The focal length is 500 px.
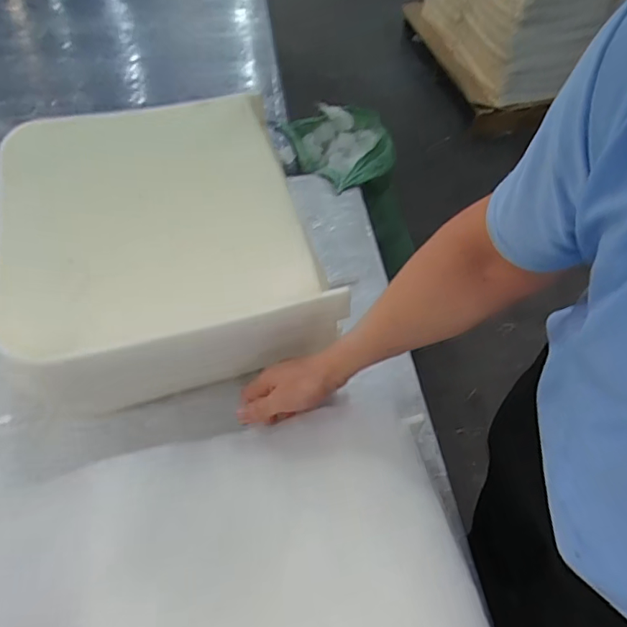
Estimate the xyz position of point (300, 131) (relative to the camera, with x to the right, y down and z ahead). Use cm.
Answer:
(-2.9, -40.3, 108.5)

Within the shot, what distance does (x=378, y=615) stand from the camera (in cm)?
55.0

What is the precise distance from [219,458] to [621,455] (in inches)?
17.24

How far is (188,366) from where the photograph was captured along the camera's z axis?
26.39 inches

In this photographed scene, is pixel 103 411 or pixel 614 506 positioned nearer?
pixel 614 506

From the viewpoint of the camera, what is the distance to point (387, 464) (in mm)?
636

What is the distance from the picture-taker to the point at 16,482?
2.130ft

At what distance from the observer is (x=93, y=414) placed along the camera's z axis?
69.2 centimetres

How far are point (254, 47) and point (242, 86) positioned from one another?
20.5 centimetres

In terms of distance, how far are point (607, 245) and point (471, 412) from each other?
1.23 metres

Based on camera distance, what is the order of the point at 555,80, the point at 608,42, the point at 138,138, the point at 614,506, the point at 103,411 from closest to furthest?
the point at 608,42 < the point at 614,506 < the point at 103,411 < the point at 138,138 < the point at 555,80

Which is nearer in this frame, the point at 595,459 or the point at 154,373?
the point at 595,459

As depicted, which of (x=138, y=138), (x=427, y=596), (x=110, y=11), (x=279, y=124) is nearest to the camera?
(x=427, y=596)

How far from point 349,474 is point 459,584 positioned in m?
0.17

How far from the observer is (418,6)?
232.8cm

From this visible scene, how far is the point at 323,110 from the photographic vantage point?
1.08 meters

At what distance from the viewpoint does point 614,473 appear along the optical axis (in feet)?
1.14

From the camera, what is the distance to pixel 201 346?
64.0cm

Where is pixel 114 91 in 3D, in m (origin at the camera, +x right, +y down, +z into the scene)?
(-0.472, -0.528, 1.177)

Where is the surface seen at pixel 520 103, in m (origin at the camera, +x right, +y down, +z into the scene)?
(0.878, -0.894, 2.038)

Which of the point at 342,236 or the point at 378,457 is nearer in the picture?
the point at 378,457

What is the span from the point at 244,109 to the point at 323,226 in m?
0.25

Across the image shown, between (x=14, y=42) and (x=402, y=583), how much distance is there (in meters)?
1.41
